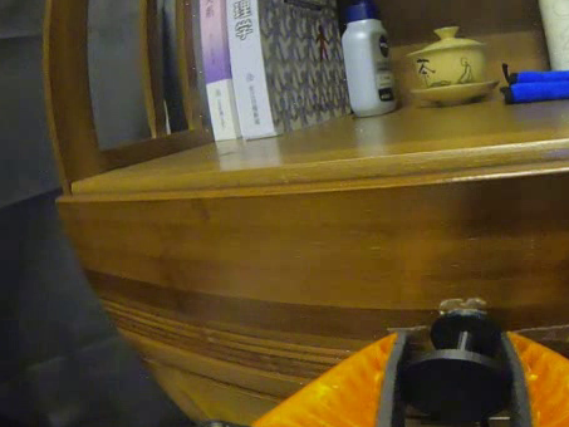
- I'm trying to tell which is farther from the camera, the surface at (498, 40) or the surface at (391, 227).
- the surface at (498, 40)
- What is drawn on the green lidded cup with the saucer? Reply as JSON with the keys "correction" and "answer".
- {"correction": "The lidded cup is pale yellow, not green.", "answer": "It has dark painted markings on its side."}
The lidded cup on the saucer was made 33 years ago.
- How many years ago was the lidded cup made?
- 33 years ago
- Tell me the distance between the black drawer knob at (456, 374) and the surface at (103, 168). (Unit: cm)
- 27.9 centimeters
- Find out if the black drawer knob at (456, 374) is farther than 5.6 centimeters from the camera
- yes
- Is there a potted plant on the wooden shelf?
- No, there is no potted plant on the shelf.
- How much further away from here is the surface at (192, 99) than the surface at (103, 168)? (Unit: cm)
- 8.9 centimeters
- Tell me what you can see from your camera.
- A piece of wooden furniture holds books, a bottle, a lidded cup on a saucer and something blue, while orange and black gripper parts show at the bottom of the view.
